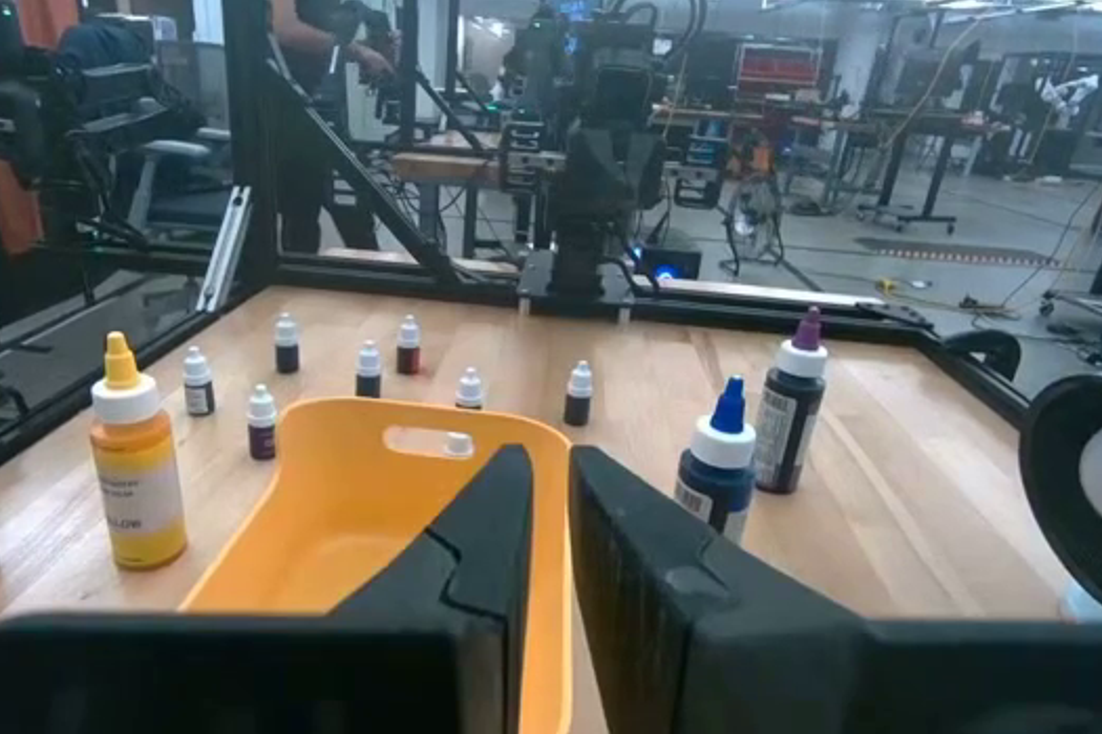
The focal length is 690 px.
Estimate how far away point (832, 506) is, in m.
0.430
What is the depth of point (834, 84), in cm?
379.6
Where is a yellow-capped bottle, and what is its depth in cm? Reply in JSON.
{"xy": [133, 428], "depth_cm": 31.1}
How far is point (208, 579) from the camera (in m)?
0.256
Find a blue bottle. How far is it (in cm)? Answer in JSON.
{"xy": [714, 479], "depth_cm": 30.9}
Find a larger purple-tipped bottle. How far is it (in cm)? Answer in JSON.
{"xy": [794, 382], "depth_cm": 41.3}
